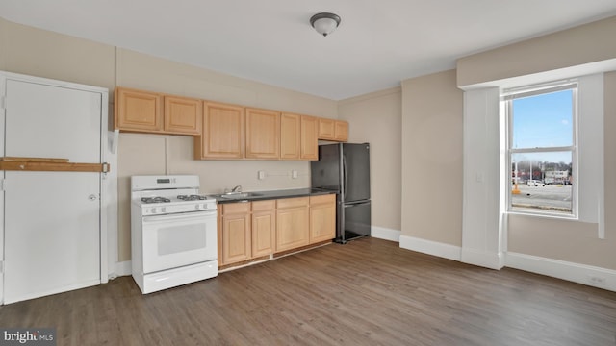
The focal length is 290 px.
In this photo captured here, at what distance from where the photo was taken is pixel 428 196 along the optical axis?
4363mm

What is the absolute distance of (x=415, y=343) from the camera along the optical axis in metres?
2.12

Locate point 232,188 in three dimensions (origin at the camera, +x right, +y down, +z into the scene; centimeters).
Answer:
(-114, 24, 432)

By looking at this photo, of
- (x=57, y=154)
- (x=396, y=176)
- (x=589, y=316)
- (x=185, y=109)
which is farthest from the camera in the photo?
(x=396, y=176)

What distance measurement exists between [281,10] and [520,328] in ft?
11.0

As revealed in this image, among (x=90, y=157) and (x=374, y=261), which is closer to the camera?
(x=90, y=157)

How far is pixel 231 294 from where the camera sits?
295 cm

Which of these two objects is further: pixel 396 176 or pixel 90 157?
pixel 396 176

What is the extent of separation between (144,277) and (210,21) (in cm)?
262

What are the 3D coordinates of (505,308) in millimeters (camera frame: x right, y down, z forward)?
(1832, 1252, 2650)

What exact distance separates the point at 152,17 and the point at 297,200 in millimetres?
2850

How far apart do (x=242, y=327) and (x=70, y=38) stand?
136 inches

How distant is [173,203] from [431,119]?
3.71 m

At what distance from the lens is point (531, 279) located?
10.9ft

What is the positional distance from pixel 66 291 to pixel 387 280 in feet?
11.2

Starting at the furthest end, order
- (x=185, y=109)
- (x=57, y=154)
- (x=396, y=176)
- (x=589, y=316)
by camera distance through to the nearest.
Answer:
(x=396, y=176), (x=185, y=109), (x=57, y=154), (x=589, y=316)

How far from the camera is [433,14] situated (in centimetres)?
261

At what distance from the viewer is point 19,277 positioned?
8.94 ft

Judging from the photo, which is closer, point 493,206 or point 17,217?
point 17,217

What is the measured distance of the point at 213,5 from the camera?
8.09ft

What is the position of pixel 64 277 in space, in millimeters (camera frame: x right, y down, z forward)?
(-2518, 1078, 2953)

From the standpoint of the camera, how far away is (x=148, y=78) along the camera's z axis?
11.7ft

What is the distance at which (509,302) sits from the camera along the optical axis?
2764mm
